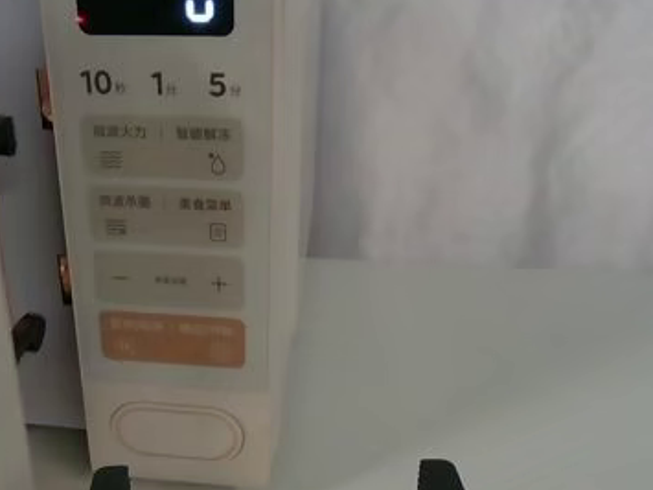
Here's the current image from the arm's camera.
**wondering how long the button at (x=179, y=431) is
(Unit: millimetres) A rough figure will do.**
58mm.

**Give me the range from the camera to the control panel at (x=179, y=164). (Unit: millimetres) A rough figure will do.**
258mm.

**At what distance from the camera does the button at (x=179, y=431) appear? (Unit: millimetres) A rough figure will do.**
308mm.

